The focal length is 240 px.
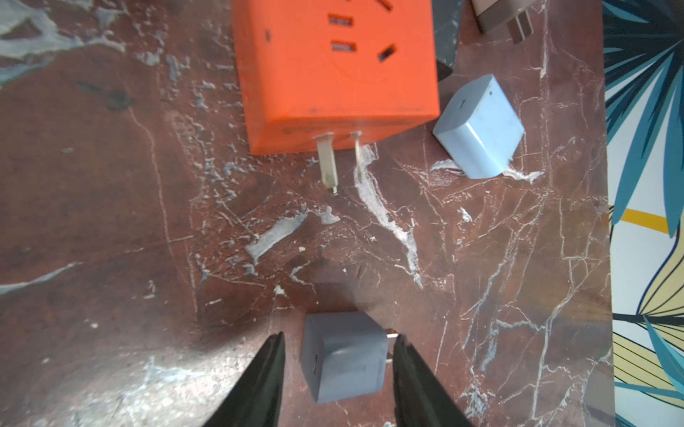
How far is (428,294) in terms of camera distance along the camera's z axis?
0.16 metres

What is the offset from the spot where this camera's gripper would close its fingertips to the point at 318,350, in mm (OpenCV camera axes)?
(-8, 8, 13)

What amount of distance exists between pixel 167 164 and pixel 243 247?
4.6 centimetres

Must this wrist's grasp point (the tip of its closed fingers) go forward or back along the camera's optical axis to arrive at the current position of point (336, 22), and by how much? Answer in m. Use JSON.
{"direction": "back", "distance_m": 0.028}

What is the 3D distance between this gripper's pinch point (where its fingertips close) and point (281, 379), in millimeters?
24

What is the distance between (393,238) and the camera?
0.15 meters

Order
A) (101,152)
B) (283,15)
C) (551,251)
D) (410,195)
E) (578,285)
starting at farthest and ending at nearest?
(578,285) → (551,251) → (410,195) → (101,152) → (283,15)

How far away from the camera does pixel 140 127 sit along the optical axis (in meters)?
0.10

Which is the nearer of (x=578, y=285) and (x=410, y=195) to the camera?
(x=410, y=195)

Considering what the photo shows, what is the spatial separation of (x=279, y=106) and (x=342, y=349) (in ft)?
0.31

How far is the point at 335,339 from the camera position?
0.350 ft

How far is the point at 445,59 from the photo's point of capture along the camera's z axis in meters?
0.12

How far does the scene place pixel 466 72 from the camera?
0.17 meters

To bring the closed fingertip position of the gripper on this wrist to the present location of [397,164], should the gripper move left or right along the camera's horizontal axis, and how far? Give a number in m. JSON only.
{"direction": "right", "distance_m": 0.037}

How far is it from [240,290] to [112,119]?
8.3 cm

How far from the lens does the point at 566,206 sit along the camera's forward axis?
0.756 feet

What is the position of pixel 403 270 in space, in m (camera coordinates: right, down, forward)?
(0.043, 0.036, 0.154)

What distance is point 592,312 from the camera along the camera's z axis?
0.854 ft

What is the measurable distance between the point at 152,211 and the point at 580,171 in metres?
0.35

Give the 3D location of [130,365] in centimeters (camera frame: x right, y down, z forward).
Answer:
(-8.4, 5.9, 9.8)

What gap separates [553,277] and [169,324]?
0.995 feet

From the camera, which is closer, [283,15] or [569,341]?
[283,15]

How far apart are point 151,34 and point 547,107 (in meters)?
0.29

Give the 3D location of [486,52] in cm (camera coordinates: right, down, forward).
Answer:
(11.2, -10.9, 17.8)

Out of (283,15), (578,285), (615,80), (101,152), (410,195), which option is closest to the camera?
(283,15)

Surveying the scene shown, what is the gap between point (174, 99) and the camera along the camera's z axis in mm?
101

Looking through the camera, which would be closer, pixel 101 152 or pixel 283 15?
pixel 283 15
